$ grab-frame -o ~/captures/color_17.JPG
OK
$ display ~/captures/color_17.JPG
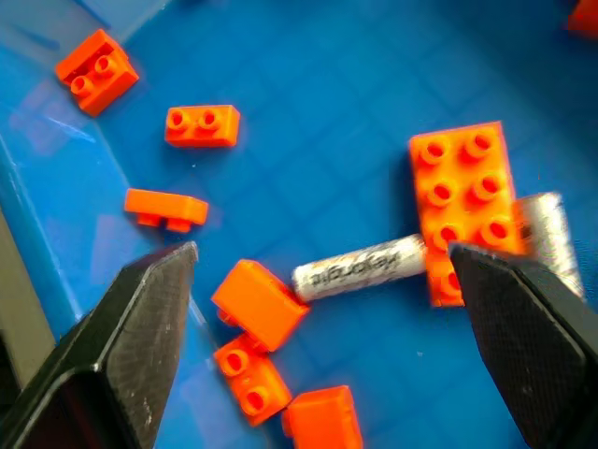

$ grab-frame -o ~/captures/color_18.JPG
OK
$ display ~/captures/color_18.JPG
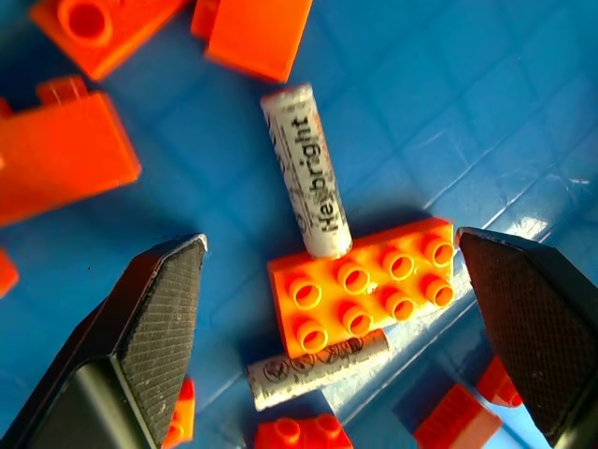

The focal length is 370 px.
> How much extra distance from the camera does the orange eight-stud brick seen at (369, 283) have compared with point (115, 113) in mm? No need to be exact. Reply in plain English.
That's about 26 millimeters.
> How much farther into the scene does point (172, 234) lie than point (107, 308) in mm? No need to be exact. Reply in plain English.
33 millimeters, approximately.
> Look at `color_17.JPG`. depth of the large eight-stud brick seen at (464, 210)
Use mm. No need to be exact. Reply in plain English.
Somewhere near 122 millimeters.
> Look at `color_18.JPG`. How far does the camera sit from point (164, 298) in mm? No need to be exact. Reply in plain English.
Maybe 70 millimeters.
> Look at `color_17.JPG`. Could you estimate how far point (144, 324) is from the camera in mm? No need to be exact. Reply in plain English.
Roughly 68 millimeters.
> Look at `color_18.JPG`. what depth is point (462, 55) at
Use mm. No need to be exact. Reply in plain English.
I'd estimate 110 millimeters.
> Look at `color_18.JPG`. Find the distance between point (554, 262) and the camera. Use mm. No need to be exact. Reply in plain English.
Roughly 70 millimeters.
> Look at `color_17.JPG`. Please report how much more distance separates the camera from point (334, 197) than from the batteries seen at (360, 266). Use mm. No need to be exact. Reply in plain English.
Looks like 20 millimeters.
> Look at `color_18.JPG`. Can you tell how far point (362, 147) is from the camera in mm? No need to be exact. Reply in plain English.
Maybe 108 millimeters.
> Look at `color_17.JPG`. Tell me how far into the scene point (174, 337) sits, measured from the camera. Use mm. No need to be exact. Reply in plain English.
Estimated at 82 millimeters.
